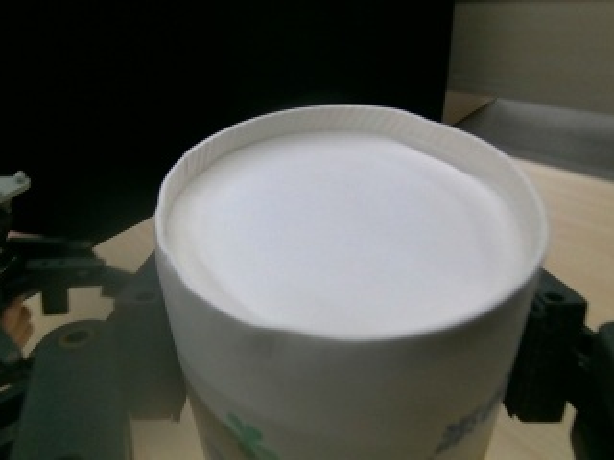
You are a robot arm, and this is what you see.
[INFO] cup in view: Yes.
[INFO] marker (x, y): No marker visible.
